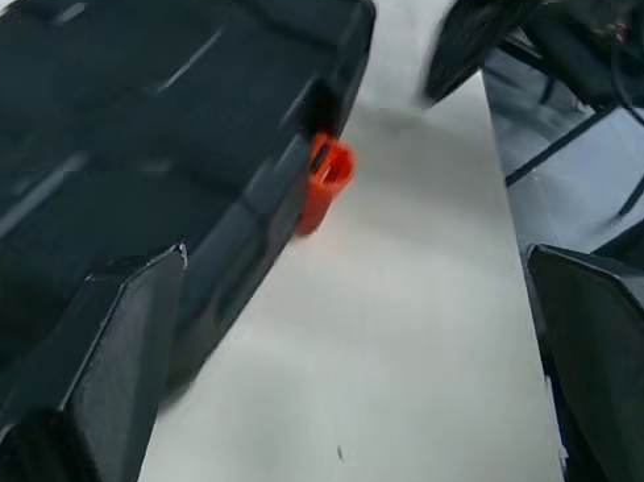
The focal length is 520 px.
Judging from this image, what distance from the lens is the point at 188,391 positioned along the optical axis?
161 millimetres

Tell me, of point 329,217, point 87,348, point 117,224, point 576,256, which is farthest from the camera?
point 329,217

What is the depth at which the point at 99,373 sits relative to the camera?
64 mm

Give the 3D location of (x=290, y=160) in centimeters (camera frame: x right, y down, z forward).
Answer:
(-1.2, -3.0, 19.1)

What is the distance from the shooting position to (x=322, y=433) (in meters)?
0.167

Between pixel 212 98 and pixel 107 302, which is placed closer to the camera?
pixel 107 302

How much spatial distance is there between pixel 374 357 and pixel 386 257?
0.158ft

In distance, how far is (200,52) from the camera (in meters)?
0.210

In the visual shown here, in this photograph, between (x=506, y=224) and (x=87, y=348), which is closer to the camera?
(x=87, y=348)

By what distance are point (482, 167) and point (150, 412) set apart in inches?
9.45

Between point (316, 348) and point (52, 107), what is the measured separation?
0.124m

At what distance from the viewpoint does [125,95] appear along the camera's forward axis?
0.607 ft

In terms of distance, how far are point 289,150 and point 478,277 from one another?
10.5 cm

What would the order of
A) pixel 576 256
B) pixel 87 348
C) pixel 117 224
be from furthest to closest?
1. pixel 117 224
2. pixel 576 256
3. pixel 87 348

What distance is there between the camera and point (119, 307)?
71mm

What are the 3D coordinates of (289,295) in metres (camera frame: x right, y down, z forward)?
(-0.012, 0.020, 0.195)

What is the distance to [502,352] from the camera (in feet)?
0.695

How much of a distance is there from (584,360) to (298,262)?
5.26 inches

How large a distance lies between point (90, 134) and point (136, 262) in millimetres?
105

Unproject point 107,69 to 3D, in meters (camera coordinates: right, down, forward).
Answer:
(-0.081, -0.065, 0.192)

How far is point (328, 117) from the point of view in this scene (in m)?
0.227

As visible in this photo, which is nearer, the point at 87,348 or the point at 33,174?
the point at 87,348

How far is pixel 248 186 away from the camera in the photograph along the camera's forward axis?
0.566ft
